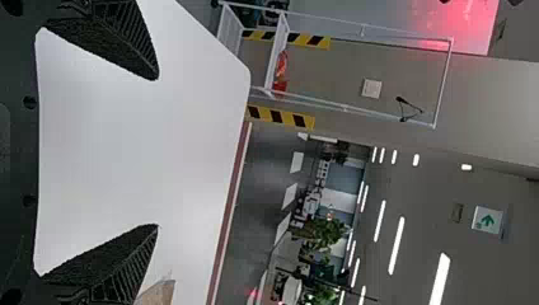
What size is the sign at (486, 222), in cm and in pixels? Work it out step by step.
True span ≈ 23.3 cm
Edges: (484, 232), (490, 208)
Span in pixels = sqrt((490 - 484)^2 + (232 - 208)^2) = 25 px
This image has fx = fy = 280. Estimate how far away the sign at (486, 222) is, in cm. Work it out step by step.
Distance from the camera = focal length * true span / span in pixels = 280 * 23.3 / 25 = 261.0 cm
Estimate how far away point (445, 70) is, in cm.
177.1
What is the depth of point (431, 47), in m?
2.001
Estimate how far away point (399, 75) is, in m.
1.991
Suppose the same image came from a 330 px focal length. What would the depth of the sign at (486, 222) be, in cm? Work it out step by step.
Distance from the camera = focal length * true span / span in pixels = 330 * 23.3 / 25 = 307.6 cm
